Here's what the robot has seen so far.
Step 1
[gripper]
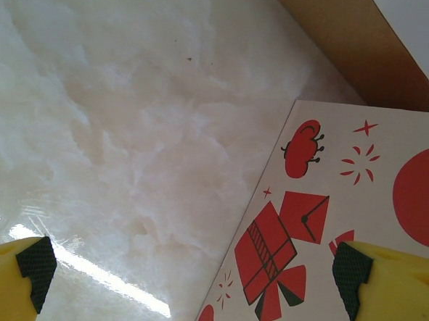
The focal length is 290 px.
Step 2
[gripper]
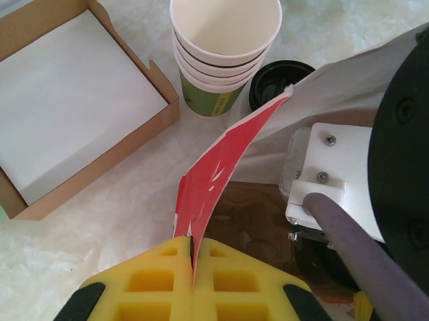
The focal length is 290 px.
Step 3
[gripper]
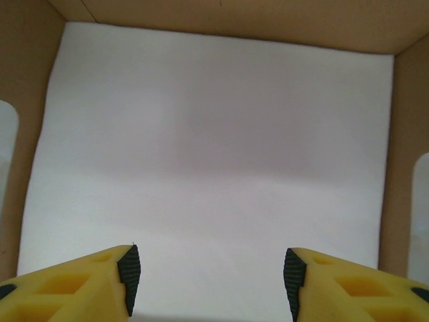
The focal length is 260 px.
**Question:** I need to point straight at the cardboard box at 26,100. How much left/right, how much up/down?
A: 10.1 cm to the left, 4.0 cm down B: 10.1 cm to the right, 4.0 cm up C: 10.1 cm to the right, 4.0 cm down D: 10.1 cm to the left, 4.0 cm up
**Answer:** D

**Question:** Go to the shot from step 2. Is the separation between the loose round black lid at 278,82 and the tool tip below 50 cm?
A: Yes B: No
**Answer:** A

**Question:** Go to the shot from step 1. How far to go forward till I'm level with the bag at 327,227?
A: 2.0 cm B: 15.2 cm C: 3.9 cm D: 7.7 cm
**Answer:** C

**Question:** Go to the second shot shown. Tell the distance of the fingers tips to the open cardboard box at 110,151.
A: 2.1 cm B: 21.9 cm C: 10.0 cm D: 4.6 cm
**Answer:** B

